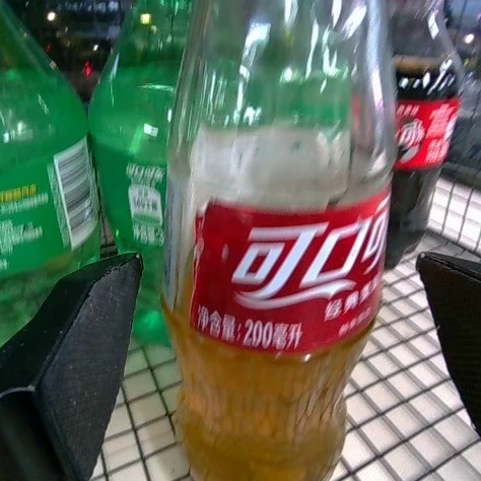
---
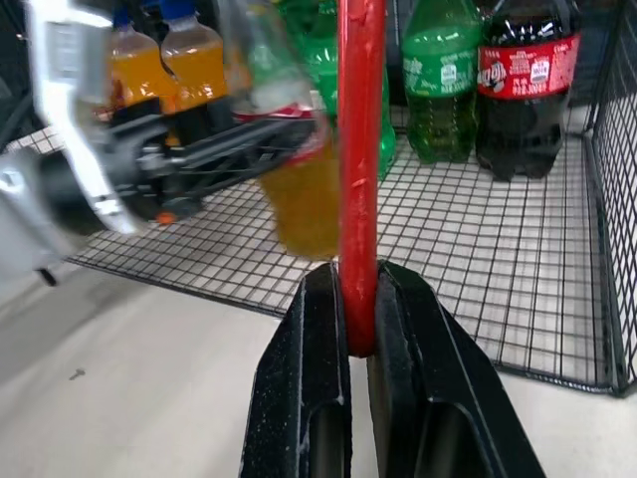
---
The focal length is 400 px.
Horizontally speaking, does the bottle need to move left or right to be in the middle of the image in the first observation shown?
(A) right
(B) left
(A) right
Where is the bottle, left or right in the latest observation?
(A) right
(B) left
(A) right
